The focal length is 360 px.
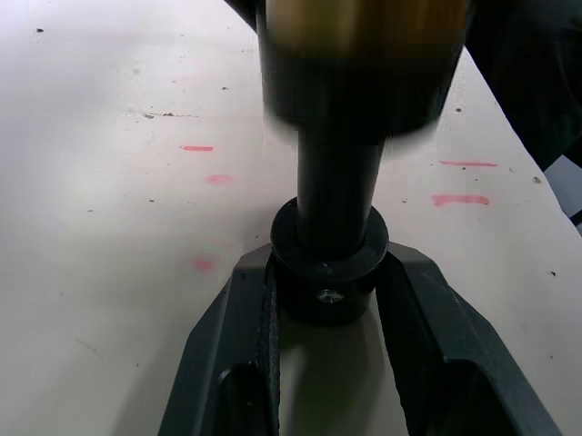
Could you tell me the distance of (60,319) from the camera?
90mm

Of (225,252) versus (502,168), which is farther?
(502,168)

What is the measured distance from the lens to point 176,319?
9.1cm

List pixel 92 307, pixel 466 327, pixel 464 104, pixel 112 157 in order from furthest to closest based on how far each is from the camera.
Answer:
1. pixel 464 104
2. pixel 112 157
3. pixel 92 307
4. pixel 466 327

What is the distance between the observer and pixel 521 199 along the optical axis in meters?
0.132

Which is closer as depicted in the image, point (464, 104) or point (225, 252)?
point (225, 252)

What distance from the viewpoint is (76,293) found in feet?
0.310

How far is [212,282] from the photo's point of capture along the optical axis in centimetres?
9.9

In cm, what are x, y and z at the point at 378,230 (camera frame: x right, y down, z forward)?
(2.0, 0.3, 8.5)

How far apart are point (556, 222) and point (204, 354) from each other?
128 millimetres

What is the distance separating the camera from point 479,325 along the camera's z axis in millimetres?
63

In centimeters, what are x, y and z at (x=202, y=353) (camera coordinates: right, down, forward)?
(-1.6, 2.3, 6.1)

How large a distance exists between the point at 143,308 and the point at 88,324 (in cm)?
1.4

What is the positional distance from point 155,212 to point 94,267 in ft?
0.080

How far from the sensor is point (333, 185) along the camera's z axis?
6.9 cm

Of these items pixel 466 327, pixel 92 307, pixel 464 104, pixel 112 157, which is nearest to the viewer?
pixel 466 327

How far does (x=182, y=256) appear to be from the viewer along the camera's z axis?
0.340ft

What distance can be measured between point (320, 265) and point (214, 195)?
0.056 meters

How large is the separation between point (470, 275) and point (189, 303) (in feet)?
0.272

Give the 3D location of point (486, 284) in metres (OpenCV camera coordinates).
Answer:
(0.058, 0.020, 0.107)

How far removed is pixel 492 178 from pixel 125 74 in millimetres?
162

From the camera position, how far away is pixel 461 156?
0.477ft

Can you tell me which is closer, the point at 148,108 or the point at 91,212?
the point at 91,212
